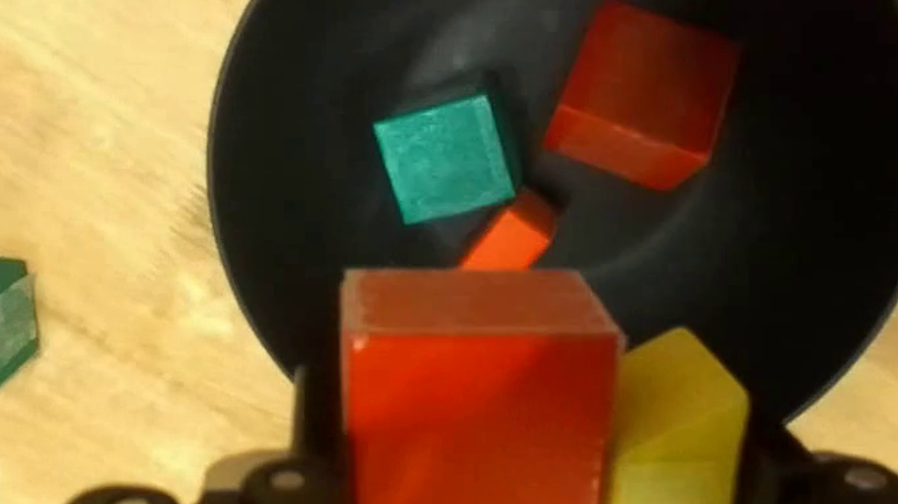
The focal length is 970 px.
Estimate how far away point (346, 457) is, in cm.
13.2
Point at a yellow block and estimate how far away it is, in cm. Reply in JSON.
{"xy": [671, 442], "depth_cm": 13.0}
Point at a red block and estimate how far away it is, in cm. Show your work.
Position in the image: (647, 93)
Endpoints: (615, 176), (674, 21)
Size in pixels = √((674 - 615)² + (176 - 21)²) = 166 px
Physical size ≈ 4.4 cm
Depth = focal length × physical size / size in pixels = 970 × 4.4 / 166 = 25.7 cm
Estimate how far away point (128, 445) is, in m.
0.38
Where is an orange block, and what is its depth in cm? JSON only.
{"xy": [511, 232], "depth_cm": 27.3}
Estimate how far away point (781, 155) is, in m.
0.27
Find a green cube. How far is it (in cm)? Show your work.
Position in the image: (445, 155)
Endpoints: (388, 178), (513, 140)
Size in pixels = √((513 - 388)² + (178 - 140)²) = 131 px
Physical size ≈ 3.7 cm
Depth = focal length × physical size / size in pixels = 970 × 3.7 / 131 = 27.4 cm
